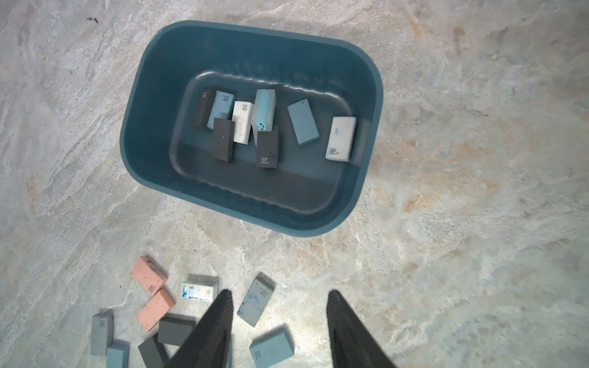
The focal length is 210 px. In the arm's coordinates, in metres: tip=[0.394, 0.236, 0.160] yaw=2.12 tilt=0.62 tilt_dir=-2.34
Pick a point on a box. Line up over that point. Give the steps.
Box: pixel (245, 190)
Spot straight below the gripper: (304, 250)
Error right in the image: about -0.070 m
Error up in the image: about 0.063 m
Image right, in the arm's axes = (cos(yaw), sin(yaw)) = (cos(2.12), sin(2.12)) = (-0.522, 0.853)
Image up, in the arm's axes = (-sin(yaw), cos(yaw)) = (-0.853, -0.522)
Move = error right * image right + error up * image up = -0.070 * (-0.522, 0.853) + 0.063 * (-0.853, -0.522) = (-0.017, -0.093) m
Target = tip + move = (0.394, 0.236) + (-0.017, -0.093) = (0.377, 0.143) m
Distance to move = sqrt((-0.017)^2 + (-0.093)^2) = 0.095 m
Already lined up (within 0.02 m)? 0.095 >= 0.02, so no
